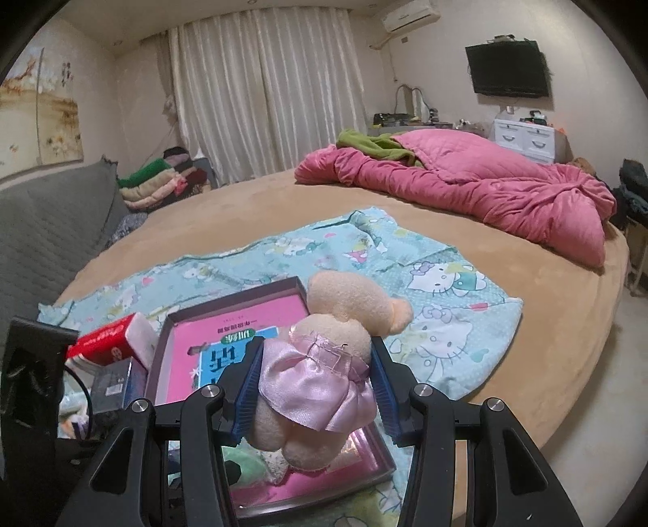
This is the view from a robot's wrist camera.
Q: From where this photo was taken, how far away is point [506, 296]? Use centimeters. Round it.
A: That's 28 cm.
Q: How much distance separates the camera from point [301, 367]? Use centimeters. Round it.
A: Point [301, 367] sits about 9 cm away.
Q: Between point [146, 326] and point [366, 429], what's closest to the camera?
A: Point [366, 429] is closest.
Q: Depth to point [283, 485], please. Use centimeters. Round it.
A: Its depth is about 15 cm.
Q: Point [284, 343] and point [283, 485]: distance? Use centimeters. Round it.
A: Approximately 15 cm.
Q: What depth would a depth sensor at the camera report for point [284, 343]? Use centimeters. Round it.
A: 10 cm from the camera.
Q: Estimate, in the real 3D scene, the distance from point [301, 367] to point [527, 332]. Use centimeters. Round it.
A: It comes to 30 cm.
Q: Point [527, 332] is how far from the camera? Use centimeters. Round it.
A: It's roughly 23 cm from the lens.
